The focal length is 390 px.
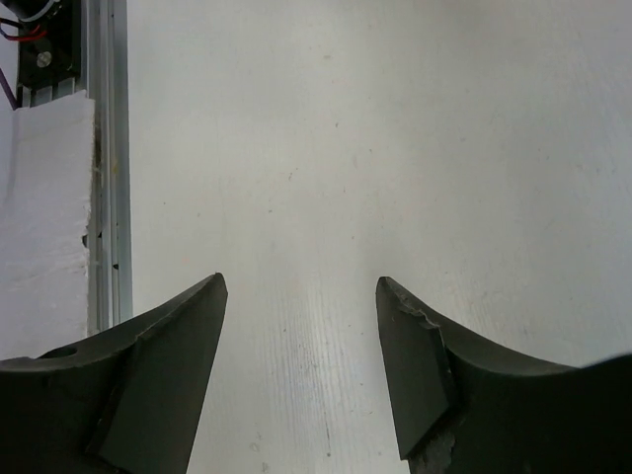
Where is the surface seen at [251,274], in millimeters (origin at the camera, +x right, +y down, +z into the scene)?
(-52, 25, 309)

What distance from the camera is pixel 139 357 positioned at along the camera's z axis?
0.079 m

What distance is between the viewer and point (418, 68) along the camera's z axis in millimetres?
311

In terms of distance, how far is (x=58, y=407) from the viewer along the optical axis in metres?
0.055

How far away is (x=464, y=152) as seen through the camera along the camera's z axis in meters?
0.286

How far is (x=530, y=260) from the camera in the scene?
25.9cm

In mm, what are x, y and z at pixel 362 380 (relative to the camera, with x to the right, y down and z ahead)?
(32, 96, 270)

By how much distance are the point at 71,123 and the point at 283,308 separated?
30.5cm

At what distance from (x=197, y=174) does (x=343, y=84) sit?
148 millimetres

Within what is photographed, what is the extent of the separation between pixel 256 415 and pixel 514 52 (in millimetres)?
336

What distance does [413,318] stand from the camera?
0.100 meters

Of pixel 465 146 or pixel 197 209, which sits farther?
pixel 197 209

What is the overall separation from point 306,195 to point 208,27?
0.211m

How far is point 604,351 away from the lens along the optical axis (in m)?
0.237

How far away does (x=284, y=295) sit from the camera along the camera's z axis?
0.298 m

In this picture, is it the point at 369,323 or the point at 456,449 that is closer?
the point at 456,449

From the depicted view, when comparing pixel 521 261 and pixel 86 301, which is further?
pixel 86 301

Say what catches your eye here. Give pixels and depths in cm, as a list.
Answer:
- metal rail (104, 148): 38.3 cm
